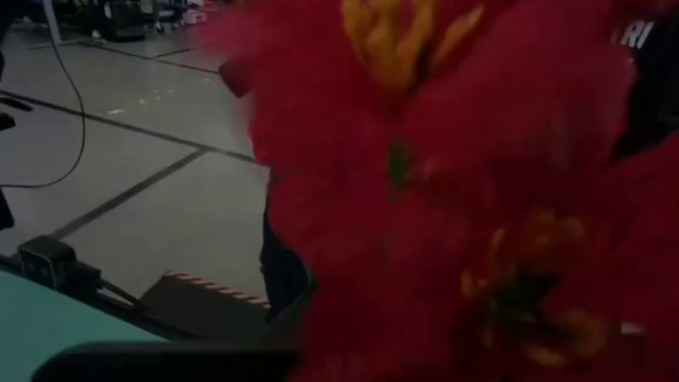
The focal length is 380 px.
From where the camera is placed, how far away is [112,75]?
3.695 metres

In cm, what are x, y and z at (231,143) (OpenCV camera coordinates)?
(-78.5, -34.7, 275.5)

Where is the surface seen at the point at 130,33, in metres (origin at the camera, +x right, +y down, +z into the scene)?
(-2.633, -1.984, 4.727)

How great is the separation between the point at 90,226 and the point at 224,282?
0.781 metres

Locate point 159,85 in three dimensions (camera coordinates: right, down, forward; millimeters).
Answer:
(-1726, -1006, 3603)

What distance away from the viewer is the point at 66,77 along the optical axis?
11.381 feet

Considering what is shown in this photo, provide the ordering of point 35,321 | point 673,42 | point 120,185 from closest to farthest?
point 673,42 → point 35,321 → point 120,185

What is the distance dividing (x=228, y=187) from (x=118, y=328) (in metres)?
1.942

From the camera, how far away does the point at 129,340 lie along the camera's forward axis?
0.359 m

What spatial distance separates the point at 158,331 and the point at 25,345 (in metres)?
0.116

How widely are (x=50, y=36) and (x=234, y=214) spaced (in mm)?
4137

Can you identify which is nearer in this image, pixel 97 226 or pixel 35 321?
pixel 35 321

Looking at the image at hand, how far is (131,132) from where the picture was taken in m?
2.707

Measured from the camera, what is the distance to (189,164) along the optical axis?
244.0 cm

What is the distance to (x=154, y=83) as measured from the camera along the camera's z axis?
11.864 feet

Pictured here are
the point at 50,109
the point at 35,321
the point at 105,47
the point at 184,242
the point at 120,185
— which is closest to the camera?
the point at 35,321

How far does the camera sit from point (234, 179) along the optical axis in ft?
7.671

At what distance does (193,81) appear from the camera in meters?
3.833

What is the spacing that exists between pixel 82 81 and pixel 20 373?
156.40 inches

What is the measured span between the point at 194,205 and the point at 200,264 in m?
0.485

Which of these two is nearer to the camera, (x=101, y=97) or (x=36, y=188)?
(x=36, y=188)

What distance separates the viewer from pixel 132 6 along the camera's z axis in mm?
4634

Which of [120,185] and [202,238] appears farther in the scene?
[120,185]
